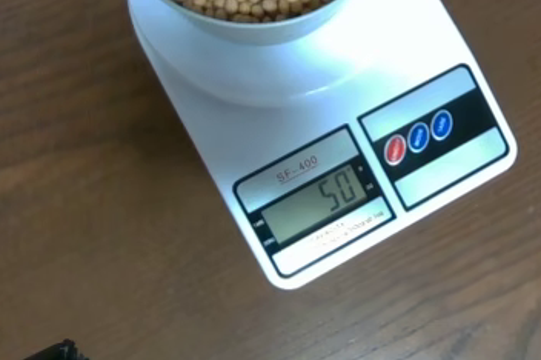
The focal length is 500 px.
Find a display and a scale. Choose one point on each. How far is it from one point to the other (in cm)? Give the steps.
Display: at (321, 202), depth ≈ 25.6 cm
Scale: at (335, 105), depth ≈ 25.8 cm
Offset across the image ≈ 5.0 cm
Depth offset = 25.8 - 25.6 = 0.2 cm
Straight-line distance = √(offset across the image² + depth offset²) = √(5.0² + 0.2²) = 5.0 cm
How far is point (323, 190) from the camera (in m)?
0.256
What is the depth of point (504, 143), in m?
0.270
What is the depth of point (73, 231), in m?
0.262
